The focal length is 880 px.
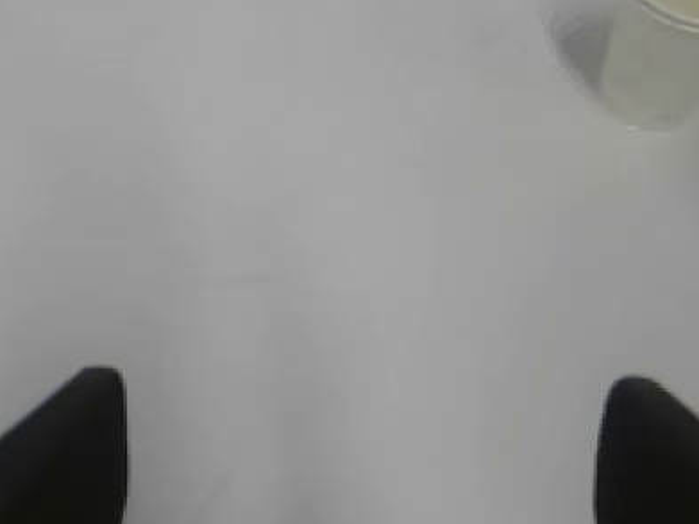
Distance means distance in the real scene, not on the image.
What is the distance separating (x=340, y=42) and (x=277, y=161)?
0.099 metres

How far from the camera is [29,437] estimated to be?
99 millimetres

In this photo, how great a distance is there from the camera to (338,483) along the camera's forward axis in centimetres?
34.7

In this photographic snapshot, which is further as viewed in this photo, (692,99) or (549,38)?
(549,38)

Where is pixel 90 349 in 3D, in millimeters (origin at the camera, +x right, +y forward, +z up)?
(-108, 374, -36)

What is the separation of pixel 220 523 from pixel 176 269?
11.6 centimetres

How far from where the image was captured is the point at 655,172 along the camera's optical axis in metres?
0.449

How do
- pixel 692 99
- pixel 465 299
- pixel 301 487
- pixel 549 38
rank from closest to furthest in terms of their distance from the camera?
pixel 301 487 < pixel 465 299 < pixel 692 99 < pixel 549 38

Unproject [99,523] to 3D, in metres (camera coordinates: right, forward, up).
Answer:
(-0.031, 0.112, -0.032)

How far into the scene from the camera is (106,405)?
0.363 ft

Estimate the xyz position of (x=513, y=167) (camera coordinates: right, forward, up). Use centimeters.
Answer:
(8.4, 44.6, 4.8)

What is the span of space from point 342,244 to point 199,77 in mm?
134

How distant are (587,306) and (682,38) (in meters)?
0.135

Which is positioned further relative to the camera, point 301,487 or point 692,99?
point 692,99

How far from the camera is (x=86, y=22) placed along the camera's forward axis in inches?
19.40

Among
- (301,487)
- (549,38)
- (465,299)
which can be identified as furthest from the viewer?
(549,38)

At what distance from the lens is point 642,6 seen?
1.340ft

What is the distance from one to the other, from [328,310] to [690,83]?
21.5 cm

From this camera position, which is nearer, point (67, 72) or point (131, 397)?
point (131, 397)

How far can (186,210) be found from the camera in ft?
1.374

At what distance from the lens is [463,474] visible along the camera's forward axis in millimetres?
352

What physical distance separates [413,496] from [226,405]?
0.271ft

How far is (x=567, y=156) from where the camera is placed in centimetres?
45.2
